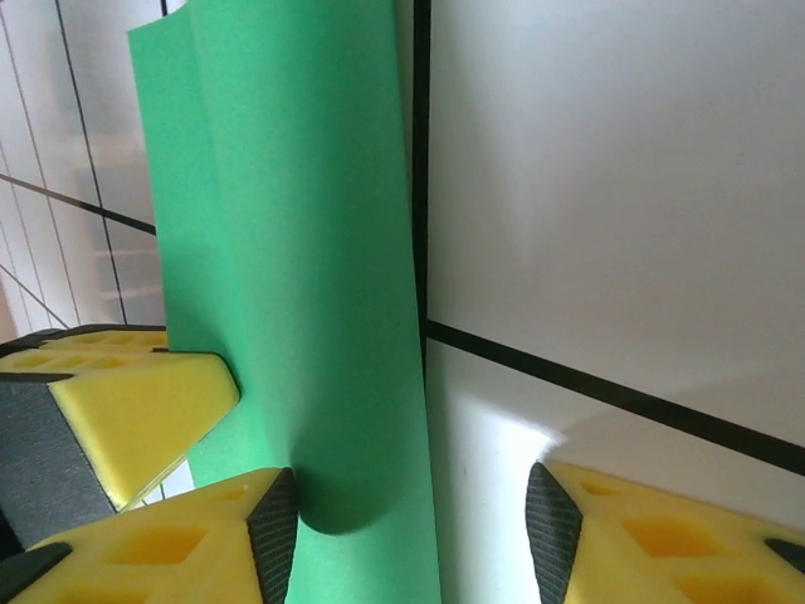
### The green paper at pixel (272,116) — left of the gripper or not? (Y/N)
Y

### how far in front of the tool tip is the green paper at pixel (272,116), along the approach
I need it in mm. Number only.
14

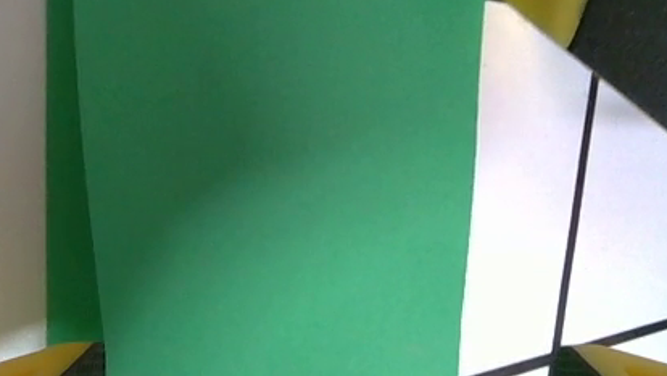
### The green paper at pixel (279,16) — left of the gripper or not? (Y/N)
Y

### how far in front of the tool tip is the green paper at pixel (279,16), along the approach
I need it in mm. Number only.
50

